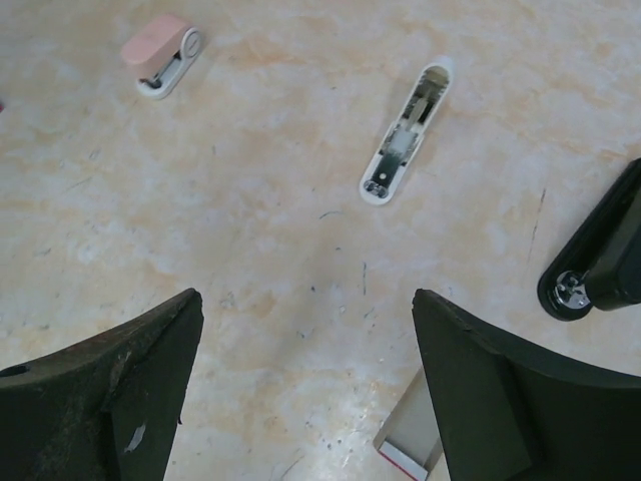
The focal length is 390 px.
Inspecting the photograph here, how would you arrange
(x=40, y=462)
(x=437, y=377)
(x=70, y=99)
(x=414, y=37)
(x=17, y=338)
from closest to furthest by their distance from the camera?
(x=40, y=462)
(x=437, y=377)
(x=17, y=338)
(x=70, y=99)
(x=414, y=37)

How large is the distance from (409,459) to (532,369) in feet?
0.76

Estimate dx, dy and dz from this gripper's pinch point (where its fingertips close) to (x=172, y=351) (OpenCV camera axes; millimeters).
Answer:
(-40, 11, -34)

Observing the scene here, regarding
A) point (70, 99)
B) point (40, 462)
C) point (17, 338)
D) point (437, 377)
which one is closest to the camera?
point (40, 462)

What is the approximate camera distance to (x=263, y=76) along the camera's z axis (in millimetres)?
322

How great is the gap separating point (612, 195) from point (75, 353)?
372 millimetres

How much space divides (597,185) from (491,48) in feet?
0.49

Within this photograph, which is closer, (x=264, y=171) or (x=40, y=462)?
(x=40, y=462)

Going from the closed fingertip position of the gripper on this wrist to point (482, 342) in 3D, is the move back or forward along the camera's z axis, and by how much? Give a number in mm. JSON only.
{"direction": "back", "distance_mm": 57}

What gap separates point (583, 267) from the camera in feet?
0.97

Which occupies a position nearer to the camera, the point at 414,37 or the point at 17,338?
the point at 17,338

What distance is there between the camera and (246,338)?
0.28 m

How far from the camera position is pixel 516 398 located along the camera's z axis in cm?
7.6

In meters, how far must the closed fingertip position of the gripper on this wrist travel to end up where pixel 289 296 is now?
0.14

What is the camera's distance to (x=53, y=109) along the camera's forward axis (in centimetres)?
30.5

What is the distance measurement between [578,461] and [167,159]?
0.30 metres

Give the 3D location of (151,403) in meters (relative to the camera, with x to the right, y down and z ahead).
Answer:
(-0.044, 0.041, 0.101)

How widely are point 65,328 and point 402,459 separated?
0.25 metres

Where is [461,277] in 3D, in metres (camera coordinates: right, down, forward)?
(0.107, 0.025, 0.298)

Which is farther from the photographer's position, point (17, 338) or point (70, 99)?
point (70, 99)

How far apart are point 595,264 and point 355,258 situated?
0.549ft

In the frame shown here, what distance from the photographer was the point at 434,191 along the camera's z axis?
1.019 feet

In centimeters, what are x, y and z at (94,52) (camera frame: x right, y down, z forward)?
(-18.4, -15.6, 31.7)

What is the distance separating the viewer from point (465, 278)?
29.8 cm

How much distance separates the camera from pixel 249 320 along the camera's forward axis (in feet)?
0.93

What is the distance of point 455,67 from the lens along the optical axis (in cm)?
33.5

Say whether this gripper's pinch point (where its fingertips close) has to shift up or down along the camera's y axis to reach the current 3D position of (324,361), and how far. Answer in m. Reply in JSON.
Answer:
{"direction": "down", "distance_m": 0.063}
